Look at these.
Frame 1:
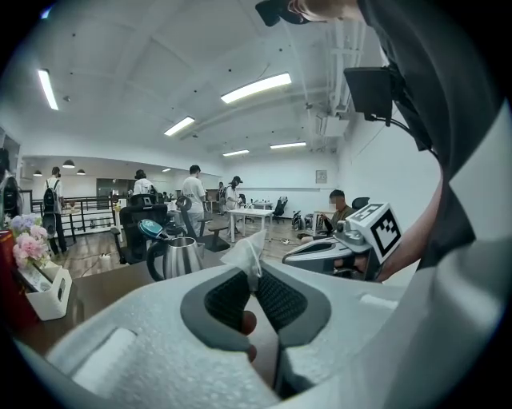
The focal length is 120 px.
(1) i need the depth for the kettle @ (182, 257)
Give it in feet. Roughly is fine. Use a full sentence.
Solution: As far as I can tell, the kettle @ (182, 257) is 1 foot from the camera.
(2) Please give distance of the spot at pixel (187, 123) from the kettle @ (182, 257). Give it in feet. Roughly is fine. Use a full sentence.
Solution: In the real scene, the spot at pixel (187, 123) and the kettle @ (182, 257) are separated by 11 feet, point to point.
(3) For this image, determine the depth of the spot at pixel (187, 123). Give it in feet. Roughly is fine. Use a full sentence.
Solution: As far as I can tell, the spot at pixel (187, 123) is 8 feet from the camera.
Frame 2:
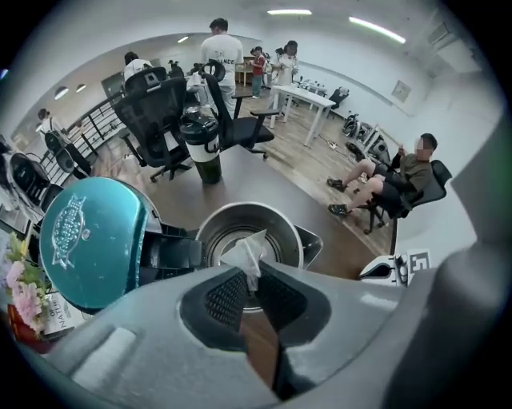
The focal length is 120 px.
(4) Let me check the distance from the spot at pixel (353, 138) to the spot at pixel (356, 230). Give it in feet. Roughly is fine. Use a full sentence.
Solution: The spot at pixel (353, 138) and the spot at pixel (356, 230) sit about 9 feet from each other.
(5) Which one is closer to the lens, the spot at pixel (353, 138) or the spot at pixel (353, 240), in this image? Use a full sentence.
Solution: Looking at the spot at pixel (353, 138) and the spot at pixel (353, 240), what sits nearer the lens is the spot at pixel (353, 240).
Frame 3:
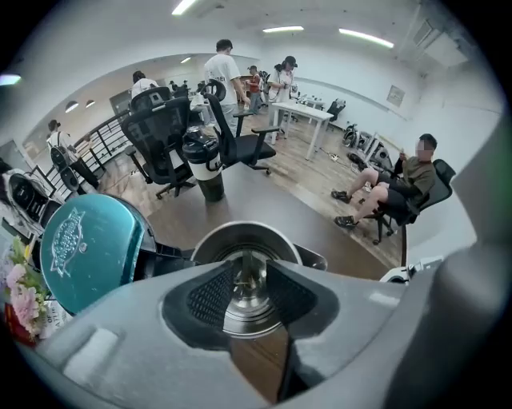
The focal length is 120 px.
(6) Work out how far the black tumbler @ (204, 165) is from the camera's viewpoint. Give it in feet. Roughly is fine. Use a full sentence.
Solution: As far as I can tell, the black tumbler @ (204, 165) is 1 foot from the camera.
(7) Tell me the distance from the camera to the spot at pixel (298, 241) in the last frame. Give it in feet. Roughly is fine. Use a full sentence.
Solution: The camera's distance to the spot at pixel (298, 241) in the last frame comes out to 1 foot.
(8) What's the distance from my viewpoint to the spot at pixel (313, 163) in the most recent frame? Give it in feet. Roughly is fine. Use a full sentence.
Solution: The distance between the lens and the spot at pixel (313, 163) in the most recent frame is 6 feet.
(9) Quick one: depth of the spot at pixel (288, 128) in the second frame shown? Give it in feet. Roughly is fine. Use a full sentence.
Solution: The spot at pixel (288, 128) in the second frame shown is at a depth of 7 feet.
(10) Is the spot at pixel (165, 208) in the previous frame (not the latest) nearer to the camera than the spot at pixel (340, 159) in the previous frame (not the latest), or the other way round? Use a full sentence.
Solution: Comparing the spot at pixel (340, 159) in the previous frame (not the latest) and the spot at pixel (165, 208) in the previous frame (not the latest), the smaller distance from the camera belongs to the spot at pixel (165, 208) in the previous frame (not the latest).
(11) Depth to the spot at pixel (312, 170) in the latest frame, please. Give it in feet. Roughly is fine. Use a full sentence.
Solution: The distance from the camera to the spot at pixel (312, 170) in the latest frame is 6 feet.
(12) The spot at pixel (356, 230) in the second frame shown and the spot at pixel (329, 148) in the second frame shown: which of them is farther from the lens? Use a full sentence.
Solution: Comparing the spot at pixel (356, 230) in the second frame shown with the spot at pixel (329, 148) in the second frame shown, the object at greater depth is the spot at pixel (329, 148) in the second frame shown.
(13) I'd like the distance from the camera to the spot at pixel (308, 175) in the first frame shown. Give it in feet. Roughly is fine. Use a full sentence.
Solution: The spot at pixel (308, 175) in the first frame shown lies at roughly 16 feet from the camera.
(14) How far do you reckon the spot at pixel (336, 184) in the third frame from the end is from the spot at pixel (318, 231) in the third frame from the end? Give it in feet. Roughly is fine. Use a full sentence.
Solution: Taking depth into account, the spot at pixel (336, 184) in the third frame from the end and the spot at pixel (318, 231) in the third frame from the end are 9 feet apart.
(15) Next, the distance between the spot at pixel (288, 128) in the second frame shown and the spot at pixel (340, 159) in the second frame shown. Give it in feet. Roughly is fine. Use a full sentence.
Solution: From the spot at pixel (288, 128) in the second frame shown to the spot at pixel (340, 159) in the second frame shown it is 4 feet.
